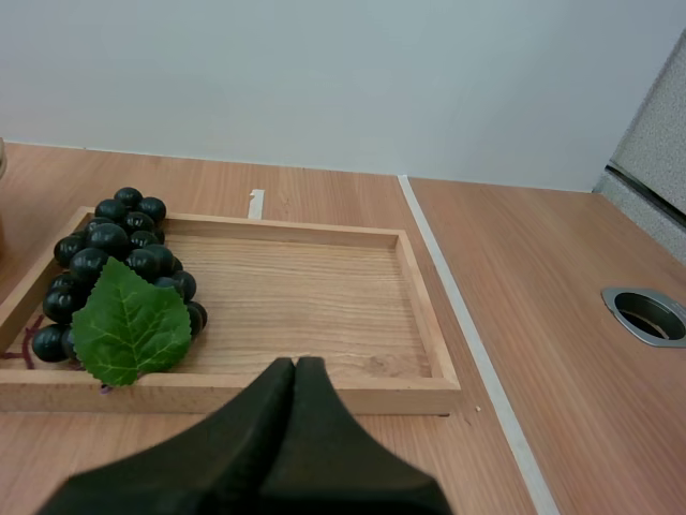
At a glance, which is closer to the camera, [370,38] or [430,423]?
[430,423]

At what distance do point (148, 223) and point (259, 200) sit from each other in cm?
13.9

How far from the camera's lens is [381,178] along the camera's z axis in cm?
48.4

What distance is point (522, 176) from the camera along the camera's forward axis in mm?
514

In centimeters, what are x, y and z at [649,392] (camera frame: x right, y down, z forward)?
(21.0, 9.0, 28.5)

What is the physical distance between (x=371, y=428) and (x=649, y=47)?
487mm

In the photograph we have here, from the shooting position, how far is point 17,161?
404mm

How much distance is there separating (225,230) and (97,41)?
0.230 meters

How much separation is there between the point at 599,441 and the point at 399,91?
1.173ft

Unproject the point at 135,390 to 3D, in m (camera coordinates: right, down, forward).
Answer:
(-0.107, 0.066, 0.211)

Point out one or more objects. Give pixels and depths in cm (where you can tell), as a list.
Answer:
- grapes (113,252)
- tray (323,302): 29.7 cm

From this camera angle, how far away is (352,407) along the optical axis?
0.232m

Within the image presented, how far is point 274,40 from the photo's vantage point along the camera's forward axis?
1.298ft

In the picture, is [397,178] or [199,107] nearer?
[199,107]

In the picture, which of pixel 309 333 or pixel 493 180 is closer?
pixel 309 333

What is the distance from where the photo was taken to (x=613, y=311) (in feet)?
1.139

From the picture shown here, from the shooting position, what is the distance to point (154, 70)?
40.2 centimetres

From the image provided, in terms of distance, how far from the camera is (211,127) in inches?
17.39
